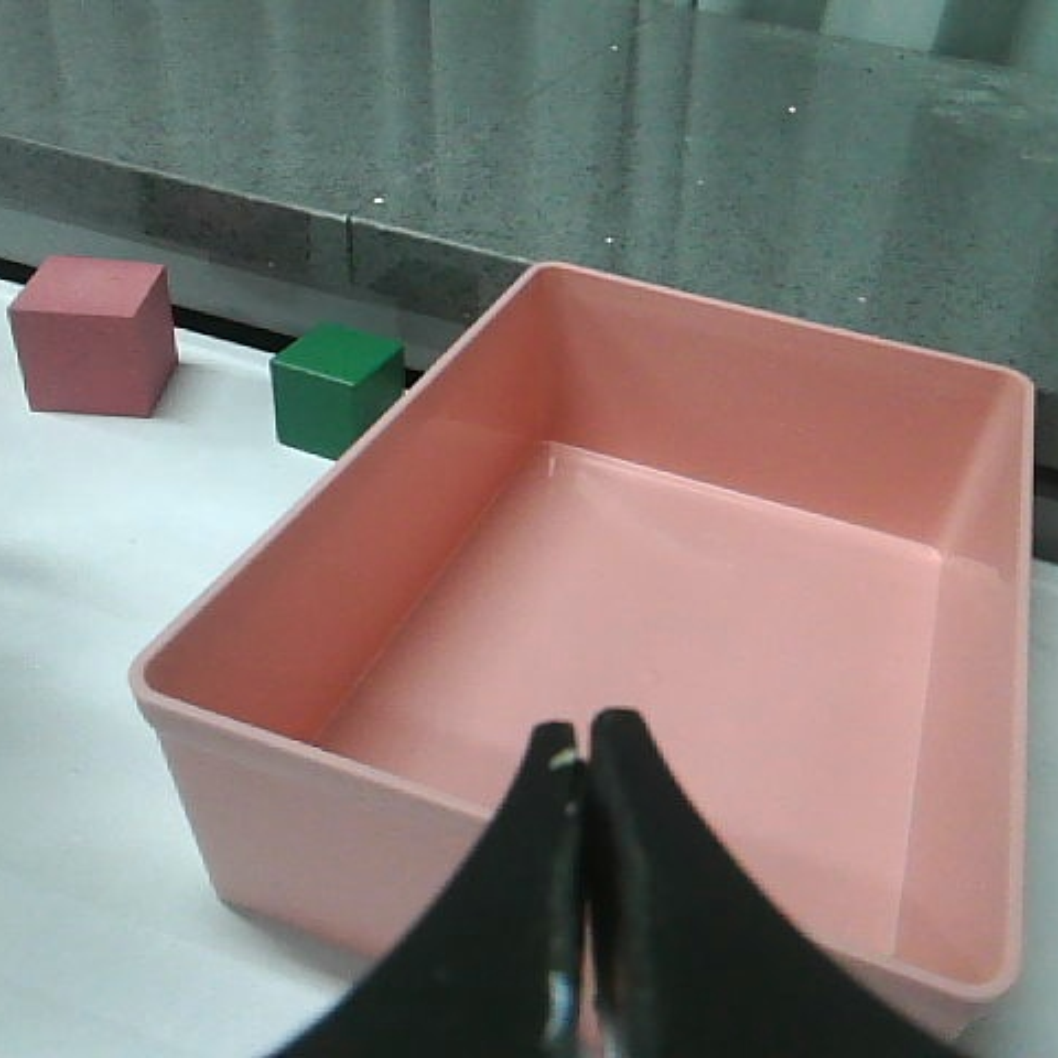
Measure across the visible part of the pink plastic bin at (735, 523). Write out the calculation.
Physical span ~ 24.7 cm
Opposite edges: (224, 575), (1023, 688)
Apparent span = sqrt((1023 - 224)**2 + (688 - 575)**2) = 807 px
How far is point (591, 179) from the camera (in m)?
0.65
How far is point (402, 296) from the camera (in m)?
0.58
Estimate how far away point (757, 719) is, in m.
0.44
